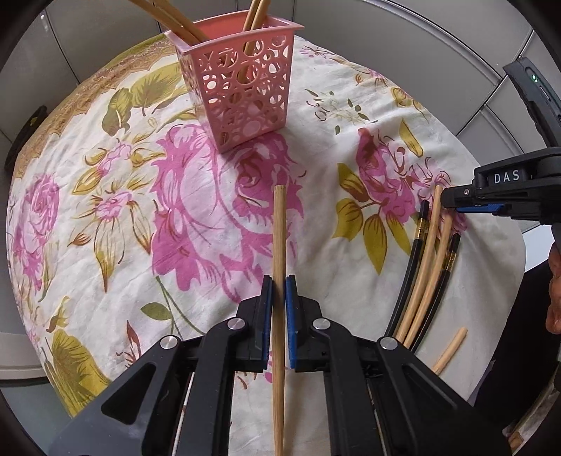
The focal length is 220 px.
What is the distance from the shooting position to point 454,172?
180 millimetres

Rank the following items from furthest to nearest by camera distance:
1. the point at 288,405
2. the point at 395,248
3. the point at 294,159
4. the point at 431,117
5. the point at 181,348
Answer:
the point at 431,117, the point at 294,159, the point at 395,248, the point at 288,405, the point at 181,348

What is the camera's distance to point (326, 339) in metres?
0.067

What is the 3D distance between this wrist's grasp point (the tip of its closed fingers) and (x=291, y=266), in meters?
0.018

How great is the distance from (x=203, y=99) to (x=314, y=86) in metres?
0.154

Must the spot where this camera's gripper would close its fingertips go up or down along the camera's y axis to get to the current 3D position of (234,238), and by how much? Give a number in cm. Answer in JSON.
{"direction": "up", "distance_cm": 2.9}

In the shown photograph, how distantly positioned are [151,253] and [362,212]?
16.4 centimetres

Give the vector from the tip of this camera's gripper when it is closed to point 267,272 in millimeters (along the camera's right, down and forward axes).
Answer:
(-9, -6, 11)

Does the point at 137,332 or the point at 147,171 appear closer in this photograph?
the point at 137,332

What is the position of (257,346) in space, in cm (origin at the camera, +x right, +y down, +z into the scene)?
(-0.8, 4.0, 6.6)

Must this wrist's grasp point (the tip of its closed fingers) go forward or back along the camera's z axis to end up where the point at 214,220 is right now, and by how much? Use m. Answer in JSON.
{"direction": "forward", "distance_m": 0.022}

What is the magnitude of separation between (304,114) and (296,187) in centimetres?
8.7

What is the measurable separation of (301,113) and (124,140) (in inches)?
7.53

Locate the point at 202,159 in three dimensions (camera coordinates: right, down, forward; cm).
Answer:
(-6.7, -6.0, 17.0)

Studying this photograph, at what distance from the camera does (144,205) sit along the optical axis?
0.505 feet

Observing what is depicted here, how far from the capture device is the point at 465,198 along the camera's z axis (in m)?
0.125

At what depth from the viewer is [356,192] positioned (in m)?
0.164

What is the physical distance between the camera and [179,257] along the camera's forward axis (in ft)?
0.467

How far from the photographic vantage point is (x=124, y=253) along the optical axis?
14.0cm

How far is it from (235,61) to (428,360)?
0.256m

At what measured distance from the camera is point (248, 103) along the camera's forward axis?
13.9 centimetres

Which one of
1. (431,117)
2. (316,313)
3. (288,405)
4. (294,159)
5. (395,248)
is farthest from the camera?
(431,117)

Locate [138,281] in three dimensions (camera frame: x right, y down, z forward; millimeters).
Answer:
(-107, 39, 134)

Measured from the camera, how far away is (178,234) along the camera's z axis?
148mm

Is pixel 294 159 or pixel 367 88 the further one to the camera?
pixel 367 88

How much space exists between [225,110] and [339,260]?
0.437 ft

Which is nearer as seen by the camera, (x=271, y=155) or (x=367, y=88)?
(x=271, y=155)
